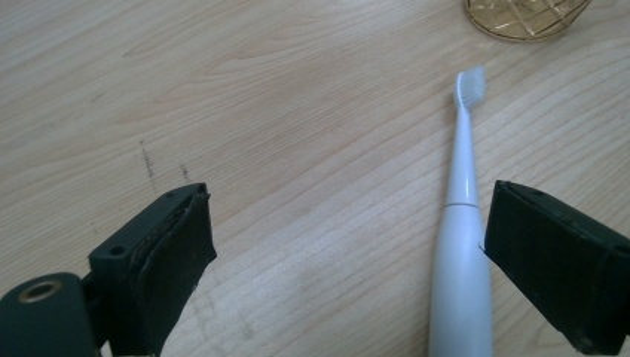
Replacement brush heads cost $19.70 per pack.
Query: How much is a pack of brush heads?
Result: A pack costs $19.70.
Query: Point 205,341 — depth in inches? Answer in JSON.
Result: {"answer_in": 6}
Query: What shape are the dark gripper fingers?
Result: They are blocky and angular, like wedges.
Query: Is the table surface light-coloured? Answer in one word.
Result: Yes
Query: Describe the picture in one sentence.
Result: A white electric toothbrush lies on a light wooden surface between two dark gripper fingers, with part of a woven-looking item at the top edge.
